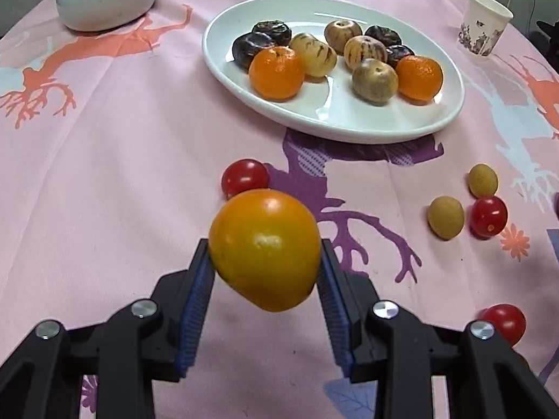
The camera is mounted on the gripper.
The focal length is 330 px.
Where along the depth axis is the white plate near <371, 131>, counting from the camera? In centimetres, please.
21.0 cm
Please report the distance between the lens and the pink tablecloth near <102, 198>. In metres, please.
0.200 m
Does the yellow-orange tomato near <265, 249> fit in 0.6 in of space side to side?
No
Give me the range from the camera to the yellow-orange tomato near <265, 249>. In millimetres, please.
97 mm
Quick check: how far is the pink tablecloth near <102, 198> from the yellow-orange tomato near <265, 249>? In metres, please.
0.149 m
